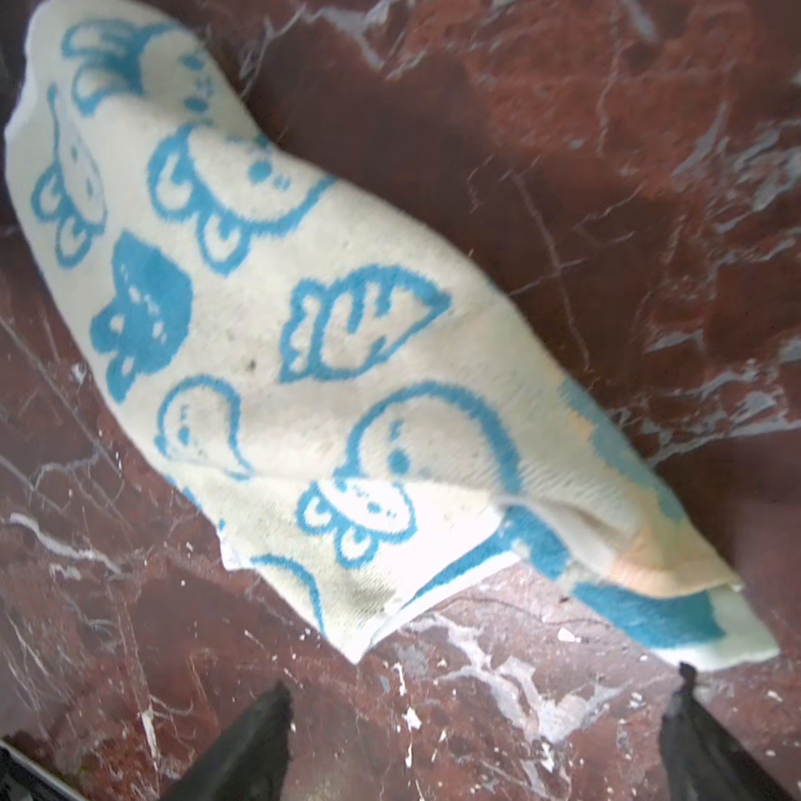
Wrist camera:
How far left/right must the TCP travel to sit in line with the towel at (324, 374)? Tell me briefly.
It's 4.1 cm left.
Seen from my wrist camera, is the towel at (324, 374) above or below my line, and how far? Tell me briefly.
Moving 3.7 cm up aligns it.
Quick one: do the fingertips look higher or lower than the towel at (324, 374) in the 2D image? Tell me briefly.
The fingertips are lower in the 2D image.
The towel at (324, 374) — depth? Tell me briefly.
It's about 14.6 cm away.
